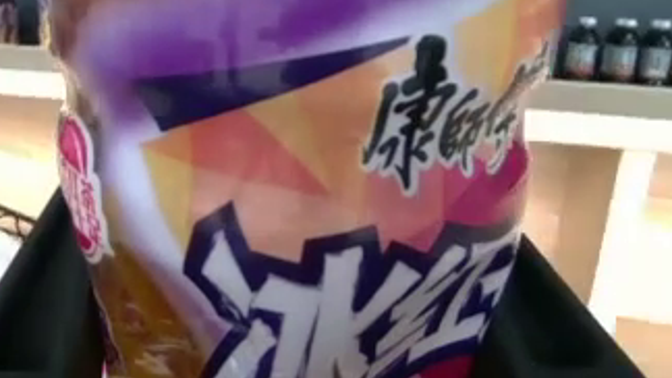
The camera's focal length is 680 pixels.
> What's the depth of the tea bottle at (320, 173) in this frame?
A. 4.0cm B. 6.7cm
B
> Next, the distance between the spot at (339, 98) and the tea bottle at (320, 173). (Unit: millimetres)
8mm
